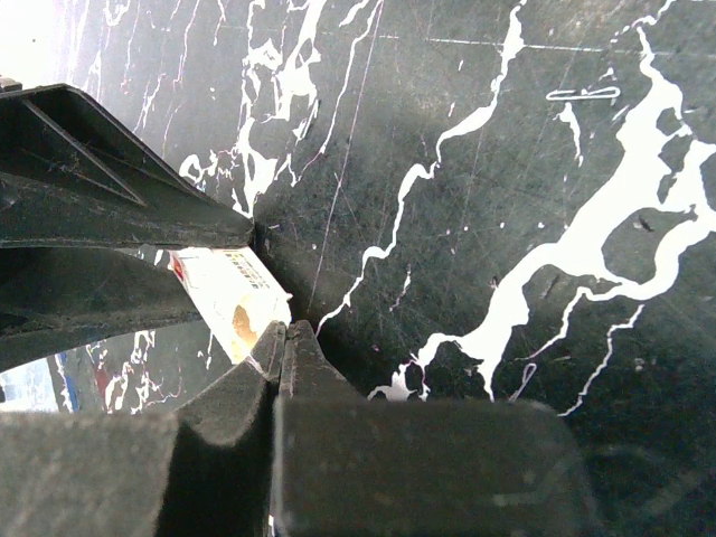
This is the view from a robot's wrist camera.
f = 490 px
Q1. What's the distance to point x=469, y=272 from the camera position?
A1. approximately 11.0 centimetres

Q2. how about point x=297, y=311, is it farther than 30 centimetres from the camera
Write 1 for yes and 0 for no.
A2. 0

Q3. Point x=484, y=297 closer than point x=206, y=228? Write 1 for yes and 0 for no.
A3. 1

